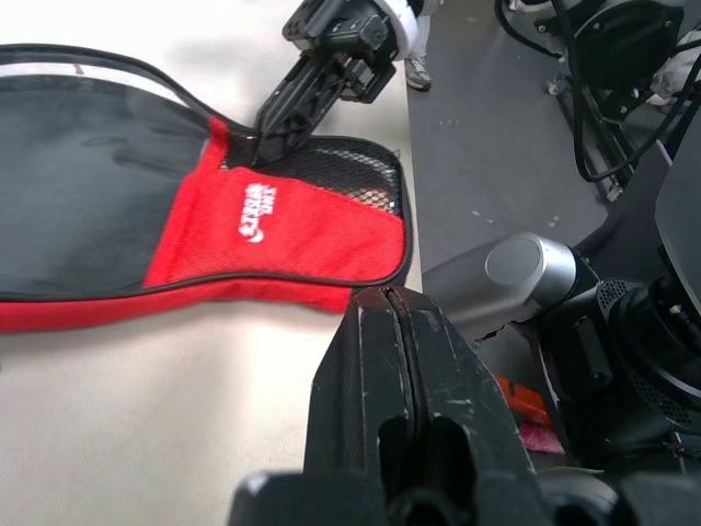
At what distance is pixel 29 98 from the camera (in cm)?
23.8

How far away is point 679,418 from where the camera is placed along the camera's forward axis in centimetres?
29.6

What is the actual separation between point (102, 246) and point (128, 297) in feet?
0.128

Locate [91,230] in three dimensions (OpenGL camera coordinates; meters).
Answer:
(-0.130, 0.015, -0.213)

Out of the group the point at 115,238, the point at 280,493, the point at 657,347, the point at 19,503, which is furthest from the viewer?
the point at 657,347

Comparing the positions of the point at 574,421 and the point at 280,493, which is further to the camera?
the point at 574,421

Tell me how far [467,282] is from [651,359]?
19.1 centimetres

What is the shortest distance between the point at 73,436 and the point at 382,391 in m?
0.168

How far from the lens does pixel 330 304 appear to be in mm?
219

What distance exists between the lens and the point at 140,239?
0.216 meters

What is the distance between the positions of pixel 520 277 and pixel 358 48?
0.282 meters

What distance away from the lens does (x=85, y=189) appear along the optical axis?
0.732 feet

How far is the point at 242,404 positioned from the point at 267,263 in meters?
0.067

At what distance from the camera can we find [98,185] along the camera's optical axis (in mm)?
226

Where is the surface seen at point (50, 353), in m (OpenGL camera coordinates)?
(-0.132, -0.041, -0.187)

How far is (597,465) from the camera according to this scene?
35.0 centimetres

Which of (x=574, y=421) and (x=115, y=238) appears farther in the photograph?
(x=574, y=421)

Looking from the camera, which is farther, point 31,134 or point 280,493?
point 31,134

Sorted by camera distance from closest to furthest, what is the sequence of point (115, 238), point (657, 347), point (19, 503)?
point (19, 503)
point (115, 238)
point (657, 347)

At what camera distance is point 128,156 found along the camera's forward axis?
241 millimetres

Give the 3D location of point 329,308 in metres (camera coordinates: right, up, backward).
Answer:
(-0.012, -0.024, -0.220)

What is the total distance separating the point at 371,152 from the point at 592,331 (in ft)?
0.795

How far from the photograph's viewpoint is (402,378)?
0.209 ft
